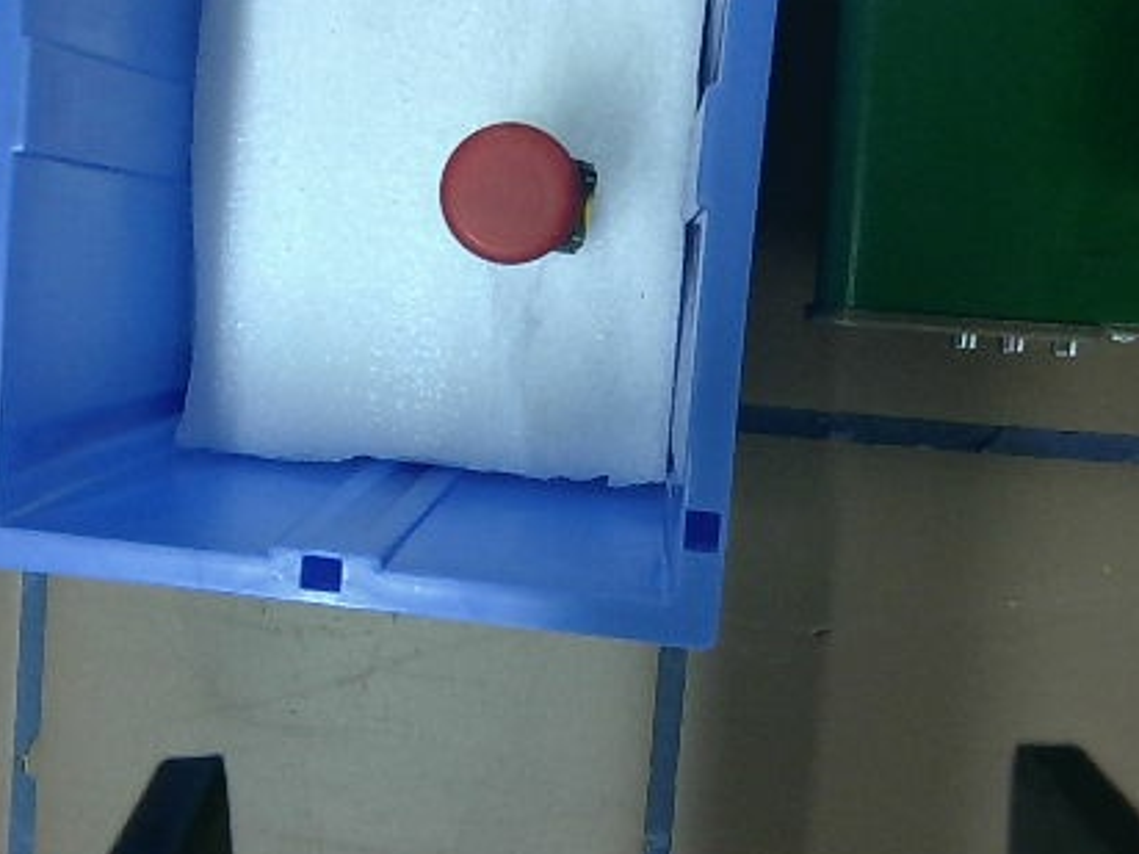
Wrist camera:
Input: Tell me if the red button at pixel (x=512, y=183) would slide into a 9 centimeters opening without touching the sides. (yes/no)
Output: yes
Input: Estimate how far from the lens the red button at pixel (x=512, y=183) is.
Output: The camera is 34.4 centimeters from the red button at pixel (x=512, y=183).
